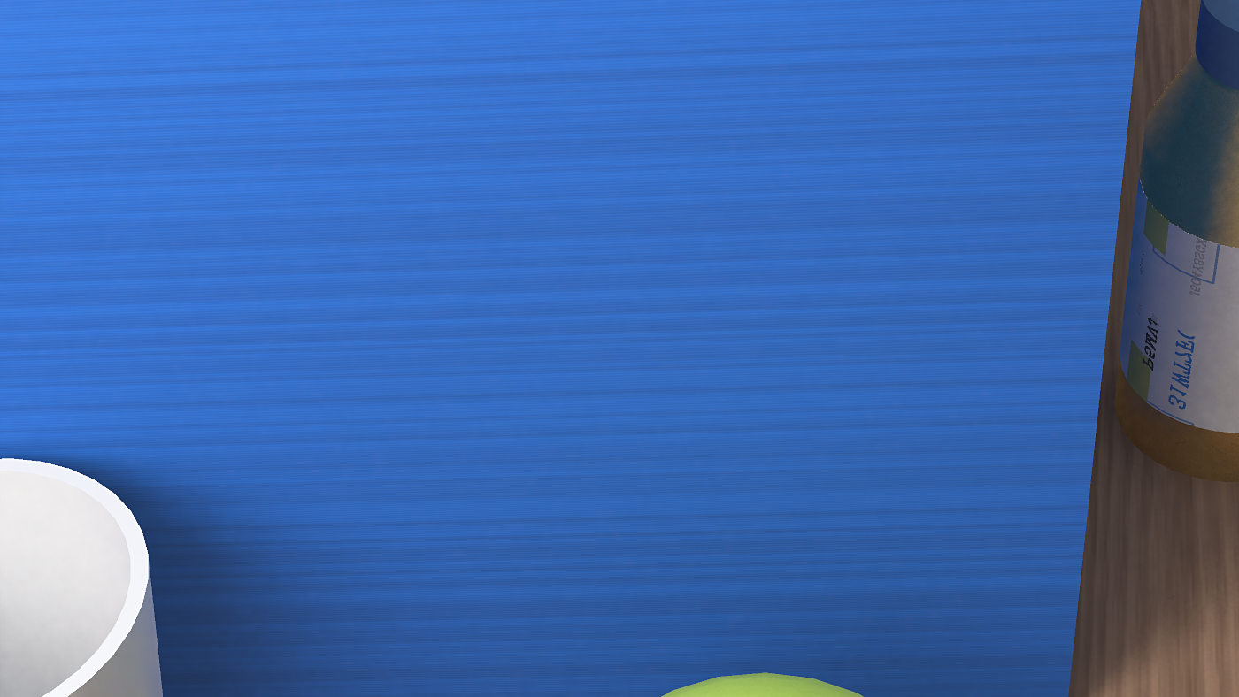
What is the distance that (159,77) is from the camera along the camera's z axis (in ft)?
1.215

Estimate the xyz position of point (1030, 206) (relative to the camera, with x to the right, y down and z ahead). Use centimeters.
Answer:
(6.7, -2.3, 38.4)

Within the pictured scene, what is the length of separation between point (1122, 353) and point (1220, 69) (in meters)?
0.083

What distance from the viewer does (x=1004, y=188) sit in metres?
0.381

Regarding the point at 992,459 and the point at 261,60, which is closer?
the point at 261,60

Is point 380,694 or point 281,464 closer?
point 281,464

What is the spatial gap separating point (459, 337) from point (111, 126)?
0.069m

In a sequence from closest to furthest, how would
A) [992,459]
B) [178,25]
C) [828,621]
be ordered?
[178,25], [992,459], [828,621]

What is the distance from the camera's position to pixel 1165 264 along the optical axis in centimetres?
48.6

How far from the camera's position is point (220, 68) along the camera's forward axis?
0.369 meters

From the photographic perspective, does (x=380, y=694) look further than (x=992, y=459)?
Yes

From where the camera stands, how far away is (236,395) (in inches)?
16.38

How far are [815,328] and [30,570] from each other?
15.2cm

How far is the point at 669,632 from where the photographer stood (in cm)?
45.6

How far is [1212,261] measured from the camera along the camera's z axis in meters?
0.477

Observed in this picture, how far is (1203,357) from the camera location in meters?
0.494

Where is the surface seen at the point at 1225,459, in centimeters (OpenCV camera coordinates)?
(13.1, 2.4, 51.1)

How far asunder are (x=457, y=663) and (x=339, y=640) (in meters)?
0.023

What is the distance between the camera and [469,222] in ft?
1.275

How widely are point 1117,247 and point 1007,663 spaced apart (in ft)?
0.497

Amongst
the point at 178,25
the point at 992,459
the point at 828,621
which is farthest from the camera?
the point at 828,621

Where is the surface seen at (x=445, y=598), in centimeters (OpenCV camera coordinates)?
(-3.3, 4.8, 45.1)

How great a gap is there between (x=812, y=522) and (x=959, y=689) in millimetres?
56
